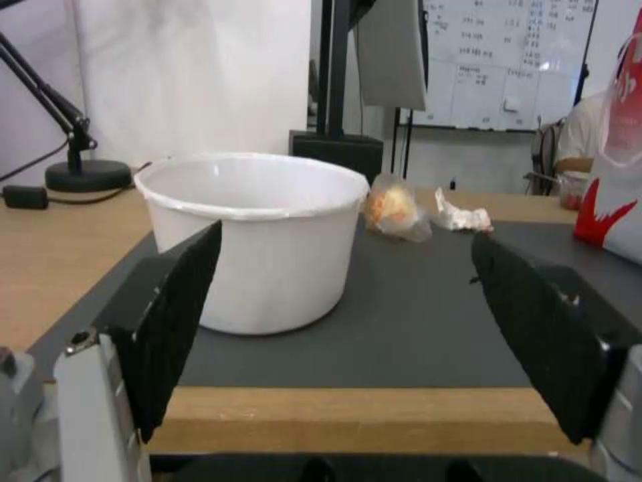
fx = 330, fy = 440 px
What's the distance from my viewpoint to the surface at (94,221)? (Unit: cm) 47.6 centimeters
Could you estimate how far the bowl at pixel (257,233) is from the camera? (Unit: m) 0.237 meters
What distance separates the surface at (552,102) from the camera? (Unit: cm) 297.6 centimeters
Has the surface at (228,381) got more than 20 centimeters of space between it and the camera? Yes
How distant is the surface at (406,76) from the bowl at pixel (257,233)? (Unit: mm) 1786 millimeters
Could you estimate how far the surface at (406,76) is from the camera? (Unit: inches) 70.8 inches
